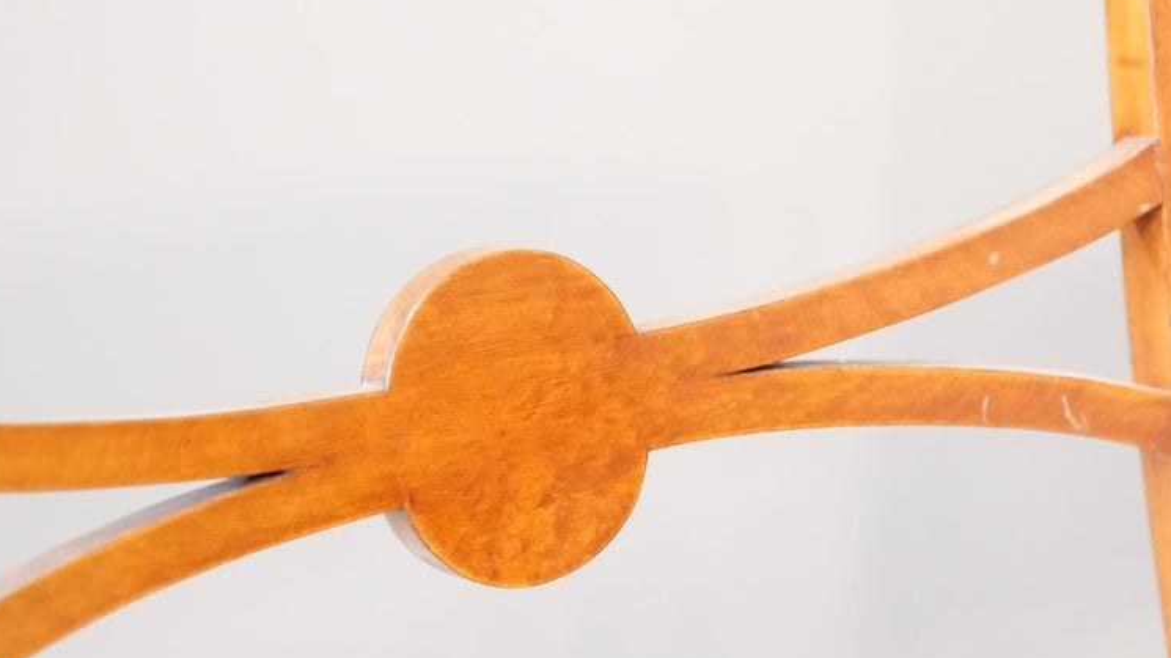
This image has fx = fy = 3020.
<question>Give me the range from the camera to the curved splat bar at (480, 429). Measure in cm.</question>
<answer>71.7 cm.</answer>
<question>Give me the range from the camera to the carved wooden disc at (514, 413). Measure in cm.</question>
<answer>72.1 cm.</answer>
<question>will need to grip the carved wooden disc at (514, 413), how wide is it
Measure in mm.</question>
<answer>80 mm.</answer>
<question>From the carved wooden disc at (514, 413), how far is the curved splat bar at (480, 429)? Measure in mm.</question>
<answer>10 mm.</answer>
